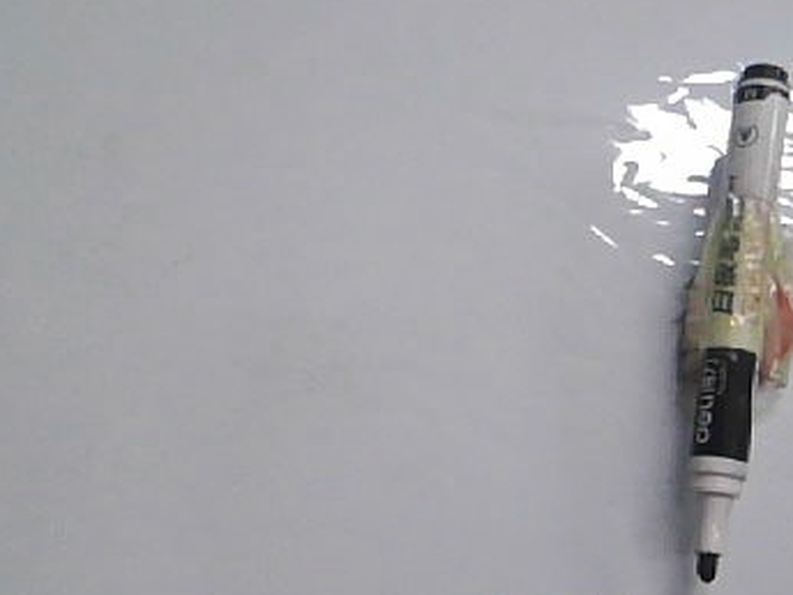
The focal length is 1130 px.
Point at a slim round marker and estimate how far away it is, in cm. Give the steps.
Position in the image: (736, 247)
Opposite edges: (704, 579), (757, 65)
Size in the image = √((757 − 704)² + (579 − 65)²) = 517 px
Actual size ≈ 13.4 cm
Depth = focal length × actual size ÷ size in the image = 1130 × 13.4 ÷ 517 = 29.3 cm
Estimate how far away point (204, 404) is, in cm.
29.8
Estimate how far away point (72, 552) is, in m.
0.285
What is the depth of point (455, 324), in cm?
30.7
